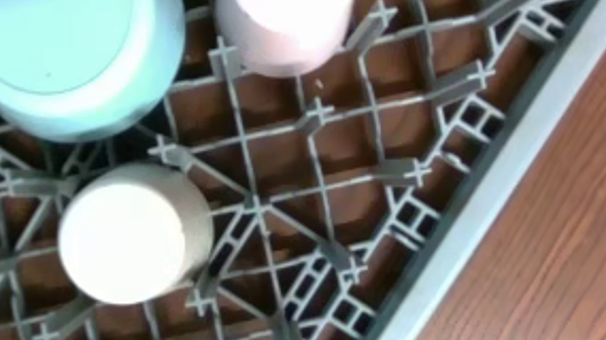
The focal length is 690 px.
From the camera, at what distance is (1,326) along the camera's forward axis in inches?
15.42

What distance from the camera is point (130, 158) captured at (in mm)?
401

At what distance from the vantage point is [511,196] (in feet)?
1.407

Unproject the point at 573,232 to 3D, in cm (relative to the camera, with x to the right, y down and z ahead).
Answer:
(16.1, 3.9, 43.2)

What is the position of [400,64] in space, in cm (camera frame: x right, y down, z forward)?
(5.6, -6.1, 41.8)

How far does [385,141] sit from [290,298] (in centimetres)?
10.8

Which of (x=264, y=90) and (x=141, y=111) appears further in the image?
(x=264, y=90)

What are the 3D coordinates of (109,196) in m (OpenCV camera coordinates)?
(-0.087, 0.012, 0.303)

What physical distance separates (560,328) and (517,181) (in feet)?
0.323

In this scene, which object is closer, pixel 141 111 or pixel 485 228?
pixel 141 111

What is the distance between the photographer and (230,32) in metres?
0.363

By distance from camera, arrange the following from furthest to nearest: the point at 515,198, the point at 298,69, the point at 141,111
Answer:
the point at 515,198 > the point at 298,69 > the point at 141,111

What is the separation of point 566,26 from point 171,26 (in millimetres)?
227

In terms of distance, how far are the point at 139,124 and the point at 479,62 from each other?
0.198 meters

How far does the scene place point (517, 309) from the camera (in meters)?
0.429

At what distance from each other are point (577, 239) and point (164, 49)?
0.269m

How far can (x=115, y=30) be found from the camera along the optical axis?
0.317 meters

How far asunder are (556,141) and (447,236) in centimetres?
9.1

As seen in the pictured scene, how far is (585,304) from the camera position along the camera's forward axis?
0.433 m

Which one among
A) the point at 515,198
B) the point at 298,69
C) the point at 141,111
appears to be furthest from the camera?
the point at 515,198

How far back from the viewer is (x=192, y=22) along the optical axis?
15.89 inches

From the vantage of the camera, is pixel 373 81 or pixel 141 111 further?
pixel 373 81

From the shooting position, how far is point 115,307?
40.0 centimetres
